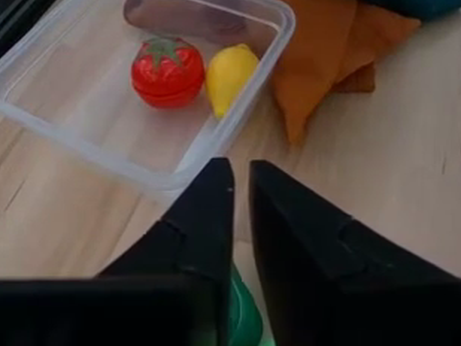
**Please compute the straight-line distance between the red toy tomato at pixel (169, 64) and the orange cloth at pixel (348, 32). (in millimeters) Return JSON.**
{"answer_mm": 131}

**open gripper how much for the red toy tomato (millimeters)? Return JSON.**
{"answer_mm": 51}

